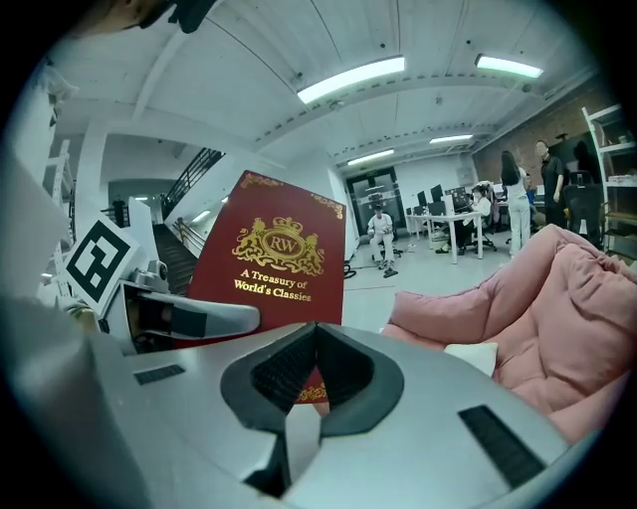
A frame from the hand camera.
[request] Compare the depth of the spot at (239, 142) and the spot at (227, 128). Which is farther? Tell me briefly.
[reply] Probably the spot at (239, 142).
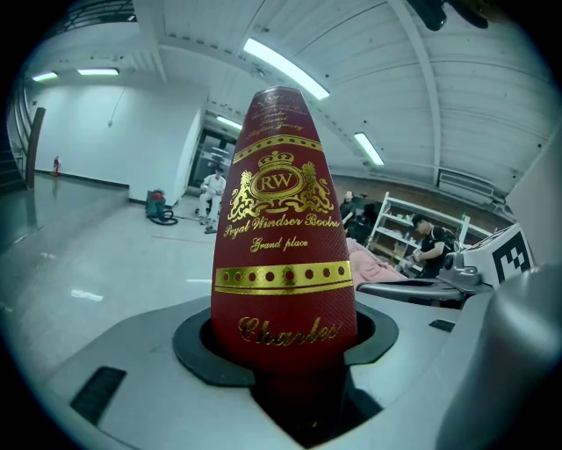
[request] Compare the depth of the spot at (349, 121) and the spot at (278, 197). Which is farther? Tell me briefly.
[reply] Probably the spot at (349, 121).
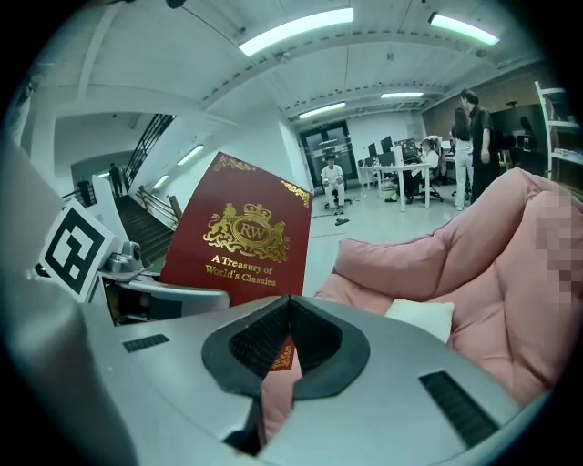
[request] Compare the depth of the spot at (265, 269) and the spot at (374, 177). Which is farther? Tell me briefly.
[reply] Probably the spot at (374, 177).
